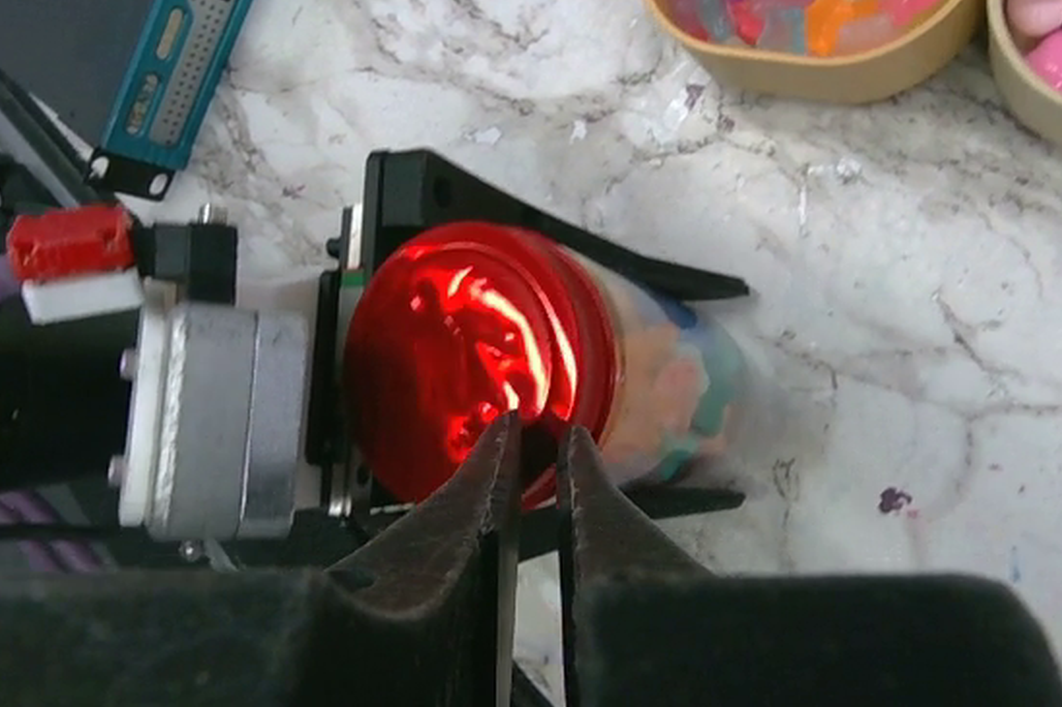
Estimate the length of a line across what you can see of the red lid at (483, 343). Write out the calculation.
Physical size ~ 6.1 cm
Opposite edges: (347, 394), (601, 299)
Size in the image = sqrt((601 - 347)**2 + (394 - 299)**2) = 271 px
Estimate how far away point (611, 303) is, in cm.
16.5
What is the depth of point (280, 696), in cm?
3.6
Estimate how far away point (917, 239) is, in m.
0.233
